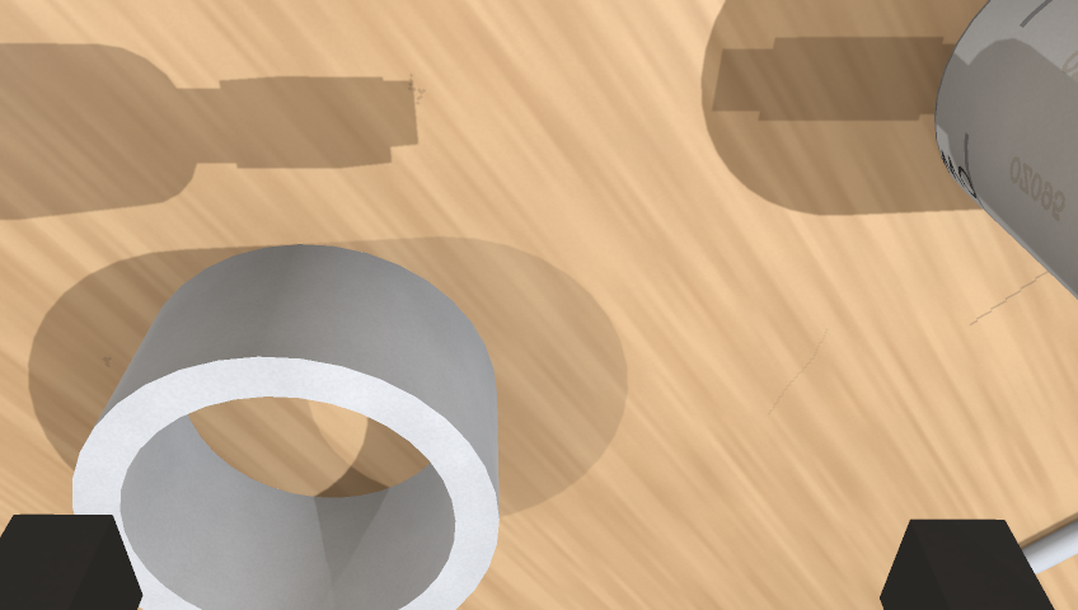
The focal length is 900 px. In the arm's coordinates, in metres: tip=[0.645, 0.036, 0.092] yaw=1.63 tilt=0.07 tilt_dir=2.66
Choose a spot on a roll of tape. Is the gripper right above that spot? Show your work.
Roll of tape: pixel (319, 352)
Spot straight below the gripper: (499, 117)
Gap right in the picture ≈ -0.038 m
Gap up in the picture ≈ -0.034 m
Picture right, in the arm's axes = (cos(yaw), sin(yaw)) = (cos(1.63), sin(1.63)) = (-0.059, 0.998)
Picture up, in the arm's axes = (-sin(yaw), cos(yaw)) = (-0.998, -0.059)
Move = gap right × picture right + gap up × picture up = -0.038 × (-0.059, 0.998) + (-0.034) × (-0.998, -0.059) = (0.036, -0.036) m
Target = tip + move = (0.645, 0.036) + (0.036, -0.036) = (0.681, 0.000) m
Length of the move = √(0.036² + (-0.036)²) = 0.051 m
Lined up (within 0.02 m)? 0.051 ≥ 0.02, so no
